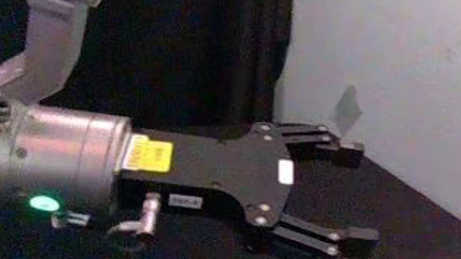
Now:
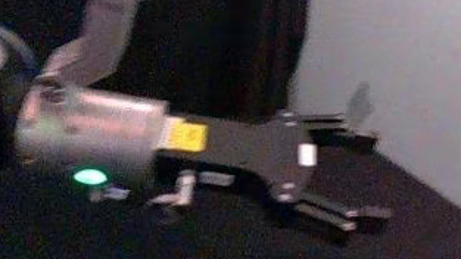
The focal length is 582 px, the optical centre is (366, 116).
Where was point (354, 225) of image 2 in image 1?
[337, 249]
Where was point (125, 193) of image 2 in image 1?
[87, 219]
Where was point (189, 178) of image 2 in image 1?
[155, 202]
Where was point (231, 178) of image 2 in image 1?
[203, 201]
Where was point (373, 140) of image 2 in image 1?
[359, 152]
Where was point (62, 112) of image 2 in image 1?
[7, 134]
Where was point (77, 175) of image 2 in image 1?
[32, 202]
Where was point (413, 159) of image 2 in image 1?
[404, 164]
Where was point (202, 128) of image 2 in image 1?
[168, 146]
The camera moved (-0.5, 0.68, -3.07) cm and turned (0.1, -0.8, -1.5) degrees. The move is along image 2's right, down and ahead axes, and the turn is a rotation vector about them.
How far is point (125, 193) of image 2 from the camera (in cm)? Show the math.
In image 1: (87, 219)
Lens distortion: small
Corrected for the turn = (87, 219) rotated by (-0.1, 0.8, 1.5) degrees = (94, 212)
Disparity in x = 94 - 125 = -31 px
Pixels from centre = 94 - 366 = -272 px
Depth = (focal length · move right - pixels from centre · move ahead) / disparity = (582 · (-0.5) - (-272) · (-3.07)) / (-31) = (-291 - 835.04) / (-31) = -1126.04 / (-31) = 36.3 cm
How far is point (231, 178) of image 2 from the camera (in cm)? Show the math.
In image 1: (203, 201)
Lens distortion: small
Corrected for the turn = (203, 201) rotated by (-0.1, 0.8, 1.5) degrees = (210, 198)
Disparity in x = 210 - 231 = -21 px
Pixels from centre = 210 - 366 = -156 px
Depth = (focal length · move right - pixels from centre · move ahead) / disparity = (582 · (-0.5) - (-156) · (-3.07)) / (-21) = (-291 - 478.92) / (-21) = -769.92 / (-21) = 36.7 cm
